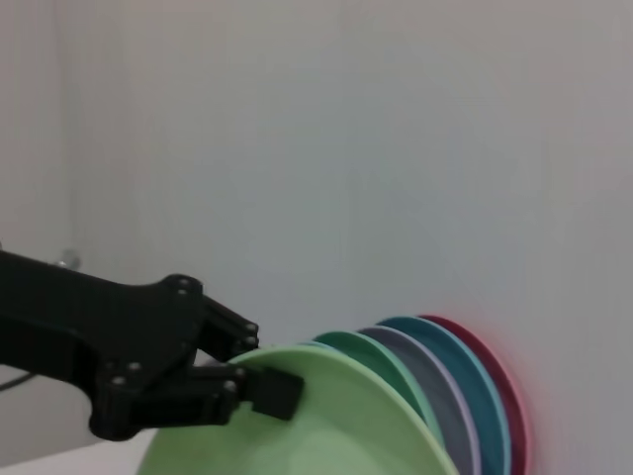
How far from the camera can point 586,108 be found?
43.0 centimetres

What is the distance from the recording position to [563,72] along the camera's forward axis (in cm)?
44.0

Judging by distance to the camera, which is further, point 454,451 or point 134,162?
point 134,162

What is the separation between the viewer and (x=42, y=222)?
976 mm

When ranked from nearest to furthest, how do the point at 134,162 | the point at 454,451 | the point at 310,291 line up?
the point at 454,451 → the point at 310,291 → the point at 134,162

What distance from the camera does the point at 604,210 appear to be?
0.425m

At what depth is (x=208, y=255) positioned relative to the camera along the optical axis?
75.8cm

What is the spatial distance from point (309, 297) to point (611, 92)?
348mm

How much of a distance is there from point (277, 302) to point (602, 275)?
1.156ft

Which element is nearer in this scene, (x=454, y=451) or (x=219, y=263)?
(x=454, y=451)

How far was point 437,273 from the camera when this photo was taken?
0.525 m

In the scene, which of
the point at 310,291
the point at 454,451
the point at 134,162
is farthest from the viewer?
the point at 134,162

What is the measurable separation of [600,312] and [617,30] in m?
0.196

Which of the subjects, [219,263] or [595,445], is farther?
[219,263]

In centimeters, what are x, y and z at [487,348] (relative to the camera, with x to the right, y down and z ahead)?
(13.4, 9.0, 49.3)

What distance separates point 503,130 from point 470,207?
67 millimetres

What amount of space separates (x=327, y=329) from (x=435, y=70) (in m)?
0.276

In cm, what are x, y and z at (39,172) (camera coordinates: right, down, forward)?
(-45.5, -10.6, 96.9)

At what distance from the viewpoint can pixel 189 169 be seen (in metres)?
0.779

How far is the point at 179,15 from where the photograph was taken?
2.533ft

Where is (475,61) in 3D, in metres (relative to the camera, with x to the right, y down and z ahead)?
(0.123, -0.143, 0.488)

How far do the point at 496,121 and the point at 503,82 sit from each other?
1.17 inches

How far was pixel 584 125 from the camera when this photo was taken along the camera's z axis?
17.00 inches
